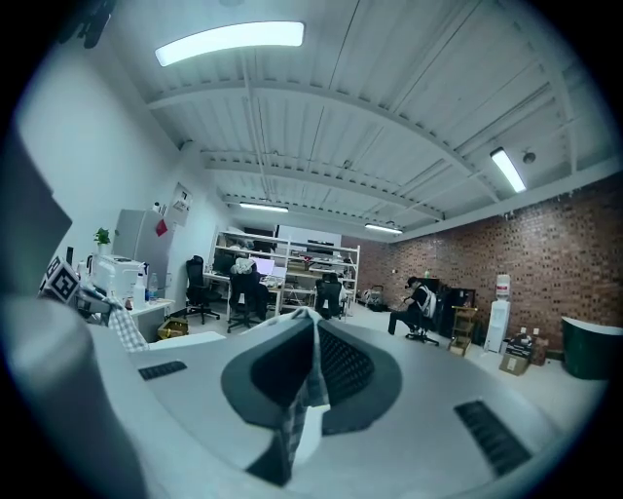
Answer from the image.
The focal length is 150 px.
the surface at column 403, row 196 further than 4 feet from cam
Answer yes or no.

Yes.

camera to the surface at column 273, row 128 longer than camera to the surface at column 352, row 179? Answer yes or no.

No.

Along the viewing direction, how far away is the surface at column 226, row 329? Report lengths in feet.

Around 6.4 feet.

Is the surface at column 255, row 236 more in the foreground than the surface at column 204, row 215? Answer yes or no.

No.

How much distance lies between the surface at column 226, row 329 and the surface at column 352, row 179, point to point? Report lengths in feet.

Around 11.1 feet.

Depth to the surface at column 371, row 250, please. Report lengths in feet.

Around 20.2 feet.

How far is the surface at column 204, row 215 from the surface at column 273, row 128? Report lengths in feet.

Around 7.5 feet.

